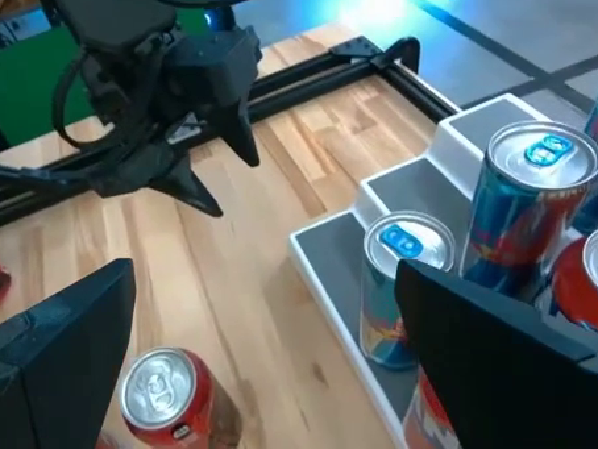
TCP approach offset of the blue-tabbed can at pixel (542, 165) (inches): 5
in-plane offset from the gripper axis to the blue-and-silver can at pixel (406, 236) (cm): 9 to the right / 5 down
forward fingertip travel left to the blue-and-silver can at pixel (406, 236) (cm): 14
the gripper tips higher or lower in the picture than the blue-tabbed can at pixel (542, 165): lower
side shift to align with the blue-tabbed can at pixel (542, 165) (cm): 15 to the right
